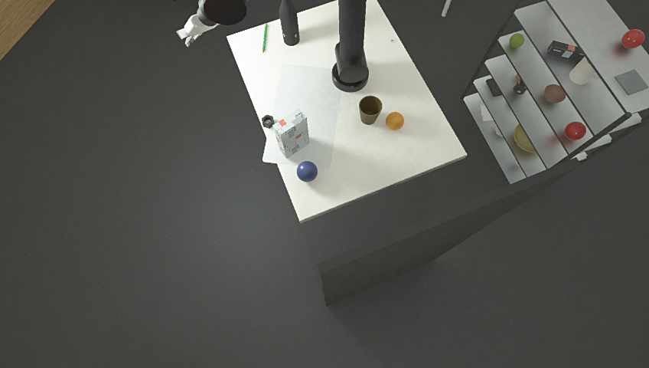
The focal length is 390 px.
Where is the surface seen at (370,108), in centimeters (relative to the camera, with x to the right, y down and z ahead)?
(15.5, -25.3, 130.7)

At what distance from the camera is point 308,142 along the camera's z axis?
1275 millimetres

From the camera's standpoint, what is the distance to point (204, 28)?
1.021m

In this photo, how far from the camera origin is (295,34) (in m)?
1.377

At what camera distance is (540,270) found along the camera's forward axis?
2027mm

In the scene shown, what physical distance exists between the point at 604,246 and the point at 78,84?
320.6cm

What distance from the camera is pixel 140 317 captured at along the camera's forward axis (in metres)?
1.974

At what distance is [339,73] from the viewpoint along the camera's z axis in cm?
125.9

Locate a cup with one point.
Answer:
[370,108]

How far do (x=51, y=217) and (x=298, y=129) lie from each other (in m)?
1.790

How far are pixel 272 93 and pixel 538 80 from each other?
49.72 inches

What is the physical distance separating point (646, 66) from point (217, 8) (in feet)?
4.922

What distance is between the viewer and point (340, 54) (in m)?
1.245

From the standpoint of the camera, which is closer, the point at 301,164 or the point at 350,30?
the point at 350,30

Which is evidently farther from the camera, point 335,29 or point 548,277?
point 548,277

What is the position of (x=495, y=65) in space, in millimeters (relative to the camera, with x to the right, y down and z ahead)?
(895, -619, 2040)

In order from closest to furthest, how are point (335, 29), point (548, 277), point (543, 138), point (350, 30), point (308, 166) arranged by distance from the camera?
point (350, 30) < point (308, 166) < point (335, 29) < point (543, 138) < point (548, 277)

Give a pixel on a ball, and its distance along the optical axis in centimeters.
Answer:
[307,171], 118.4 centimeters

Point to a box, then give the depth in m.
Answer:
[291, 133], 1.146 m

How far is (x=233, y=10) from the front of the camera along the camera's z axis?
900mm
